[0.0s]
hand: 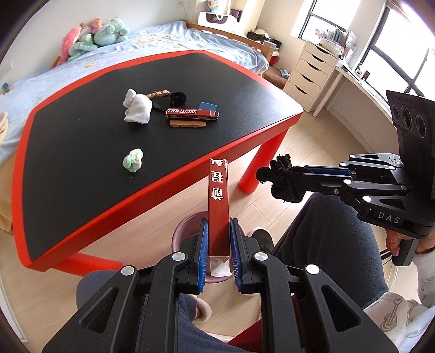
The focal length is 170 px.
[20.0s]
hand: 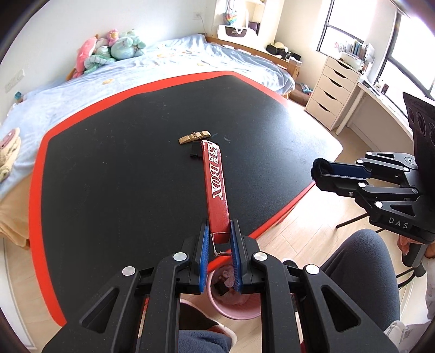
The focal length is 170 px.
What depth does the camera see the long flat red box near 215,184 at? Approx. 12.4 centimeters.
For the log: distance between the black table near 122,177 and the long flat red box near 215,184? Approx. 18.6 centimeters.
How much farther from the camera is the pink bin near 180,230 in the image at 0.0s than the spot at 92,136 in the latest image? 17.5 centimeters.
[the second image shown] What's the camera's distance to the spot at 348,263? Approx. 22.0 centimeters.
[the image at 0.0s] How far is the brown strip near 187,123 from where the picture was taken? Approx. 26.3 centimeters.
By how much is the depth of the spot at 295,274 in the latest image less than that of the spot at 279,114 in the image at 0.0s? 27.4 centimeters.
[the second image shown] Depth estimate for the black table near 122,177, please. Approx. 23.3 centimeters.
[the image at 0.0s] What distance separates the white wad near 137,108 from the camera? Approx. 23.1 centimeters.
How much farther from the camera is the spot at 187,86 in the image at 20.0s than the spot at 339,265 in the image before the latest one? 24.3 centimeters.
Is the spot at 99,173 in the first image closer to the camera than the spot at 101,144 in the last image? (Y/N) Y.
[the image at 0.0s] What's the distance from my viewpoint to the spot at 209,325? Approx. 46.1 centimeters.
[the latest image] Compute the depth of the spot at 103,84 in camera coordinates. Approx. 57.1 centimeters.
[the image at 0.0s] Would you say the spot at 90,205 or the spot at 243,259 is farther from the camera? The spot at 90,205.
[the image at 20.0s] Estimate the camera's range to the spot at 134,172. Approx. 24.1 centimeters.
